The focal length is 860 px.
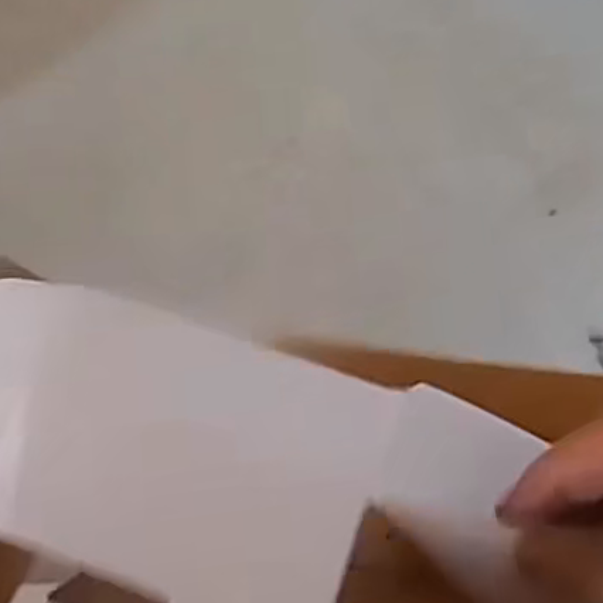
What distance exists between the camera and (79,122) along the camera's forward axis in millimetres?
563

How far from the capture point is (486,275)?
1.734 ft

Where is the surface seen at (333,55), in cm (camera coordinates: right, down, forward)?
(2.2, -16.7, 56.5)

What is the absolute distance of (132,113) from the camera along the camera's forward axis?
563 mm

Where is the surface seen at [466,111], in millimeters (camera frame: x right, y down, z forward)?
(107, -124, 543)

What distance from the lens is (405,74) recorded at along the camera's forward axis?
1.807 ft

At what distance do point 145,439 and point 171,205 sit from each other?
0.297m

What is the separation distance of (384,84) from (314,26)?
0.217 feet

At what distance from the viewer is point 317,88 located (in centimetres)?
56.1

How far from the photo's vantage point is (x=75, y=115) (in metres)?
0.564

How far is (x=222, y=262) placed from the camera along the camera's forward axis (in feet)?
1.761

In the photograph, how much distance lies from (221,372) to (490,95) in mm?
339

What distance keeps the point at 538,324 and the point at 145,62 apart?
30.9 centimetres

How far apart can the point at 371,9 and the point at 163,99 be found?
15.3 centimetres

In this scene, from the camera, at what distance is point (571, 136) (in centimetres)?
56.2

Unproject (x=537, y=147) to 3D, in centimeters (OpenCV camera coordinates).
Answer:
(15.6, -10.3, 55.6)

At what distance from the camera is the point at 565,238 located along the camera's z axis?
54.6cm
